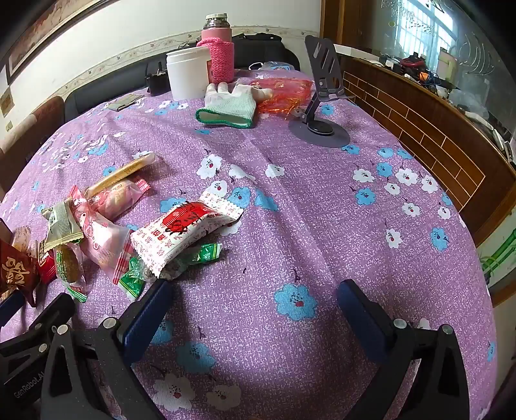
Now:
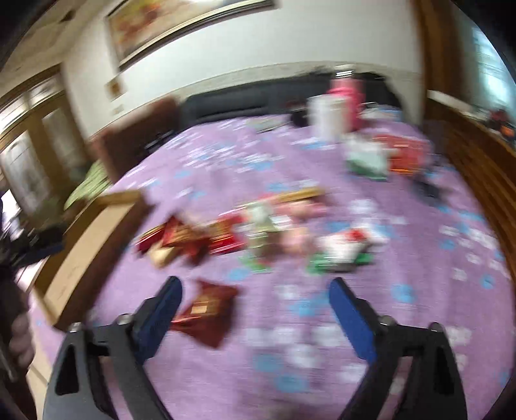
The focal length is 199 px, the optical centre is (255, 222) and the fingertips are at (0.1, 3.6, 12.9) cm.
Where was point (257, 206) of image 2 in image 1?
[55, 210]
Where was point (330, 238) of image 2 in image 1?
[146, 231]
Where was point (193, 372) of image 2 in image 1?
out of view
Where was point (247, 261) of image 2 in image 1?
[68, 287]
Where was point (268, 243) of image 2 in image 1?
[71, 261]
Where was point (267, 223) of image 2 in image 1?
[54, 234]
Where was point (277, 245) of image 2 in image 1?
[89, 258]
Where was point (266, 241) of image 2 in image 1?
[66, 259]
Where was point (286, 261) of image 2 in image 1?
[100, 279]
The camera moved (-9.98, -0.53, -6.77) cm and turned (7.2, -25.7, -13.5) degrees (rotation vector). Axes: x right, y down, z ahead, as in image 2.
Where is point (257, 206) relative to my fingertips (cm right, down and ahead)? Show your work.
Same point in image 1: (55, 210)
Lens distortion: too large to triangulate
Estimated depth: about 22.3 cm
Right of the camera = (x - centre x) * depth / focal length = (257 - 255) * 22.3 / 199 = 0.2 cm
Down from the camera = (y - centre y) * depth / focal length = (206 - 222) * 22.3 / 199 = -1.8 cm
Offset = (right, down, depth) - fingertips = (0.2, -1.8, 22.3) - (0.1, 3.6, 12.9) = (0.1, -5.4, 9.4) cm
Between the fingers? no
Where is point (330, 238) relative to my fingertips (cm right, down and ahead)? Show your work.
Same point in image 1: (146, 231)
Lens distortion: too large to triangulate
Estimated depth: about 20.1 cm
Right of the camera: about 8.0 cm
Down from the camera: about 1.7 cm
Offset = (right, down, depth) - fingertips = (8.0, 1.7, 20.1) - (0.1, 3.6, 12.9) = (7.9, -1.9, 7.2) cm
Between the fingers? no
